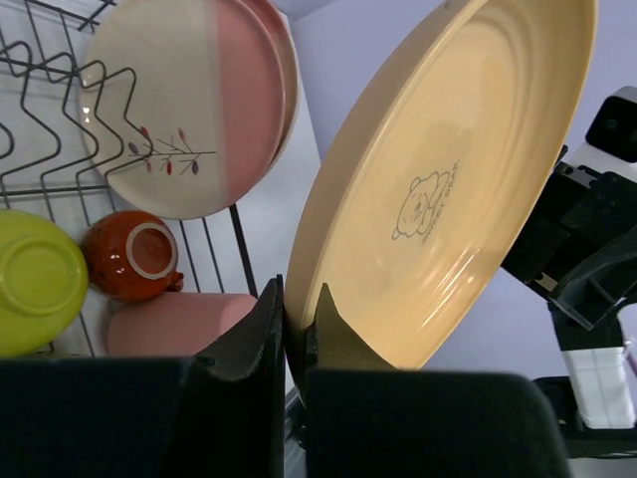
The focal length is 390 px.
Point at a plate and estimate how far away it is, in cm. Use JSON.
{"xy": [209, 99], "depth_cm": 34.8}
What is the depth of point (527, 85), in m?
0.189
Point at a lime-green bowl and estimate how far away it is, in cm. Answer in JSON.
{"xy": [43, 266], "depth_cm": 26.0}
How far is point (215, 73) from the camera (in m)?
0.344
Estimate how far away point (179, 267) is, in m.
0.469
